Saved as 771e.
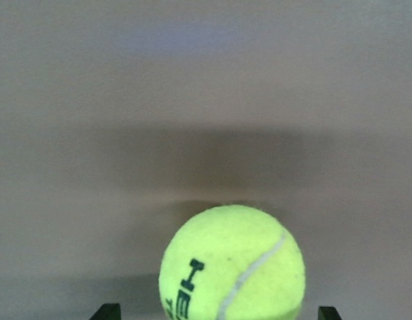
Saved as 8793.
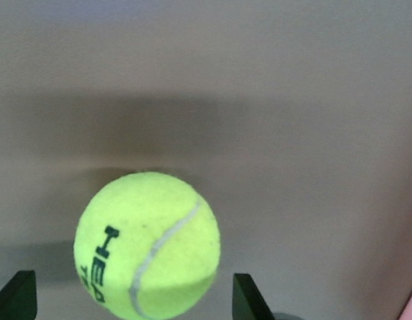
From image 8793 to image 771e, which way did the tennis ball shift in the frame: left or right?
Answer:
Right.
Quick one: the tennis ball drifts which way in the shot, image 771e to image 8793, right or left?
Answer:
Left.
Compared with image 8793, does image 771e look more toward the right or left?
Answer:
Left.
